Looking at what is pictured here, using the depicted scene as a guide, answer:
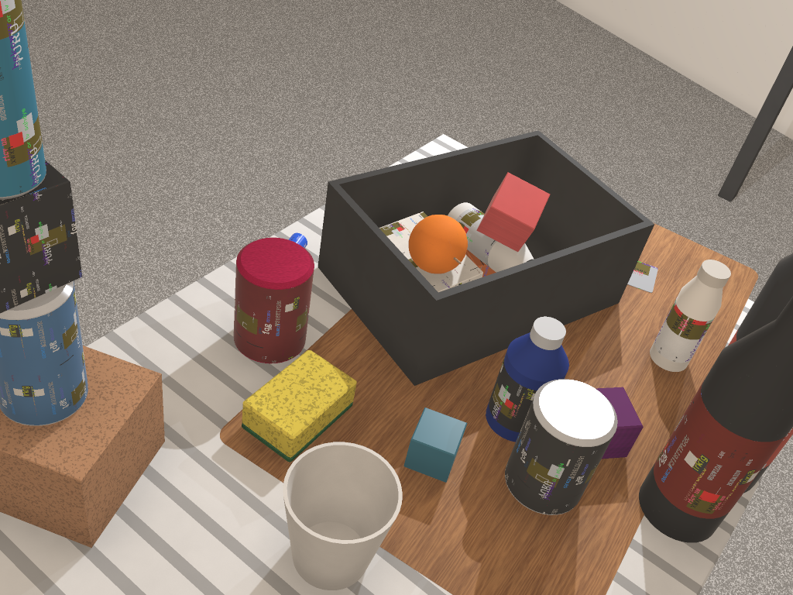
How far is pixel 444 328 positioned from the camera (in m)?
0.822

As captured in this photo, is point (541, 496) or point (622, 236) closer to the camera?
point (541, 496)

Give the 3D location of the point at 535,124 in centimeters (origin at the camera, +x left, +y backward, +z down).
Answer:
(-51.9, -316.0, -64.7)

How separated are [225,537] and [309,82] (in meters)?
2.624

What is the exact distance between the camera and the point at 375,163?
280.5 cm

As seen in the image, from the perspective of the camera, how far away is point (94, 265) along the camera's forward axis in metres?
2.243

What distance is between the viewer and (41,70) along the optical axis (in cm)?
290.2

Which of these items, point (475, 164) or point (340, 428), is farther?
point (475, 164)

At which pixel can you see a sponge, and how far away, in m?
(298,404), 0.774 m

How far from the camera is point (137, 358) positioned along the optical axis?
0.833 metres

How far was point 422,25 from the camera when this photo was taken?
11.935 ft

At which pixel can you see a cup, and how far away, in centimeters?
(339,510), 71.9 centimeters

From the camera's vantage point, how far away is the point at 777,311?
2.283 ft

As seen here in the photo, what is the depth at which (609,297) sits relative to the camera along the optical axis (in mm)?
987

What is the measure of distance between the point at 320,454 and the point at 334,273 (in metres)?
0.307

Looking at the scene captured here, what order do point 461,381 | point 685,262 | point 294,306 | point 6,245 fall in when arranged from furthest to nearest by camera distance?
point 685,262 > point 461,381 > point 294,306 > point 6,245

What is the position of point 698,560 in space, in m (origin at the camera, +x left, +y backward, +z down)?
(-0.271, -0.761, 0.237)

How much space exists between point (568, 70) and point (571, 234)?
270.0 centimetres

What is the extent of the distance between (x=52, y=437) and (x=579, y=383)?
436 mm
